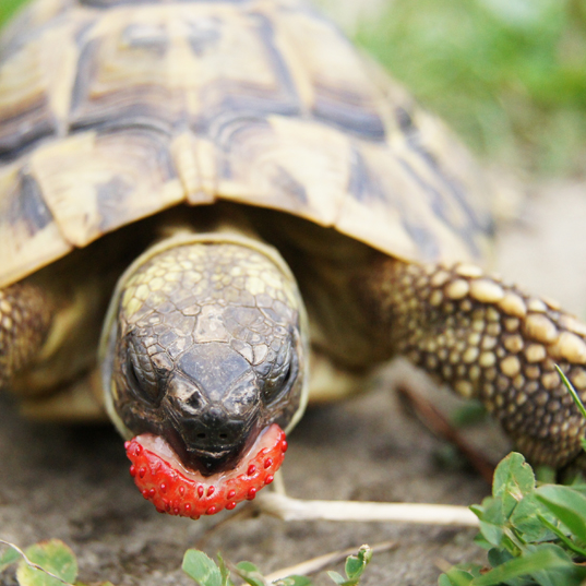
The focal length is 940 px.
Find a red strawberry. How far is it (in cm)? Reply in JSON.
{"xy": [198, 487], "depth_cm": 16.9}
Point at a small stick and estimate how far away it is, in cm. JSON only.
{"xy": [363, 511], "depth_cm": 17.7}
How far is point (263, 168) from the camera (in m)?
0.209
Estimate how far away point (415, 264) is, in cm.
21.8
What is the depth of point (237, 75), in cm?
22.9
